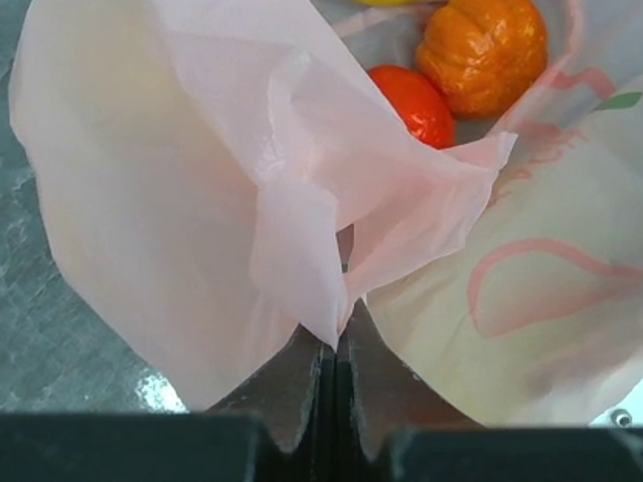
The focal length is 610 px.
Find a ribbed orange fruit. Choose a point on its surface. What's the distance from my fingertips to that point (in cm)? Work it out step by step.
Where the fingertips would meet: pixel (337, 308), depth ≈ 14.9 cm
Ribbed orange fruit: pixel (483, 48), depth ≈ 34.5 cm
Forward = object depth - fingertip depth = 34.5 - 14.9 = 19.6 cm
Right of the fingertips ≈ 8.1 cm
Down from the fingertips ≈ -12.4 cm
Distance = √(forward² + right² + down²) = √(19.6² + 8.1² + (-12.4)²) = 24.6 cm
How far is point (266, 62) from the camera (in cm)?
13.1
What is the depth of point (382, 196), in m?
0.14
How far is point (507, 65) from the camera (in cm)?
34.9
